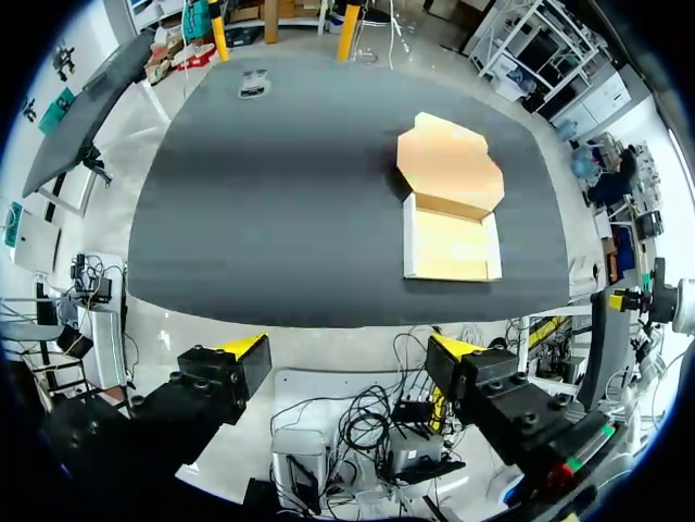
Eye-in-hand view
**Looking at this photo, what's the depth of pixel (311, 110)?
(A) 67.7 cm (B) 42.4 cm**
B

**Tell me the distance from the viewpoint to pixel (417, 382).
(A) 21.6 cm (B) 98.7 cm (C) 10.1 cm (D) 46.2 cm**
B

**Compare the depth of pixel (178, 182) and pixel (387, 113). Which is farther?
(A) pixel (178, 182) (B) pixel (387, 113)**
B

